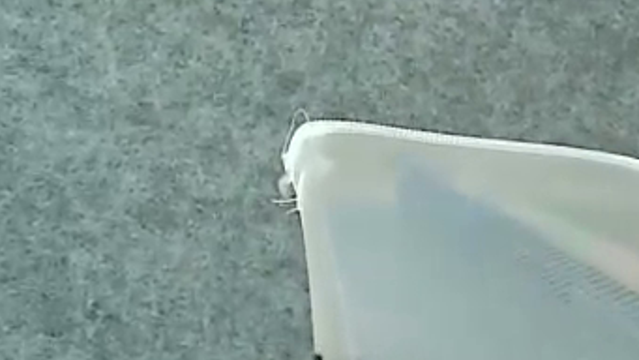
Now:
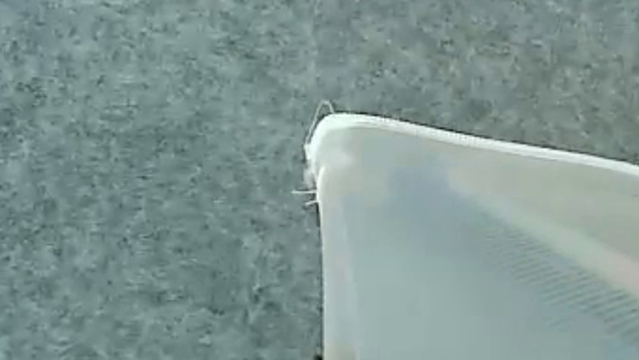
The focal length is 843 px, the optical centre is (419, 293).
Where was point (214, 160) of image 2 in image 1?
[22, 182]
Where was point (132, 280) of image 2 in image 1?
out of view
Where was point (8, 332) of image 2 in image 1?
out of view
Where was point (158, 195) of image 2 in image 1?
out of view
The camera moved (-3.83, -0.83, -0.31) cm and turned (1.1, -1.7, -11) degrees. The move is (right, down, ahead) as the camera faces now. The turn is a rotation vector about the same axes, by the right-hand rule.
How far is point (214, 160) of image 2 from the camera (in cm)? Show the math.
Same point in image 1: (22, 182)
Lens distortion: small
With the camera's turn undone = (22, 182) rotated by (-1.1, 1.7, 11) degrees = (80, 130)
Parallax in x = 80 - 214 = -134 px
Pixels from centre = 80 - 419 = -339 px
Depth = (focal length * move right - pixels from centre * move ahead) / parallax = (843 * (-3.83) - (-339) * (-0.31)) / (-134) = (-3228.69 - 105.09) / (-134) = -3333.78 / (-134) = 24.9 cm
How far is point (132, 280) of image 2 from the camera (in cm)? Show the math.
Same point in image 1: out of view, so can't triangulate
Estimated depth ~ 24.5 cm
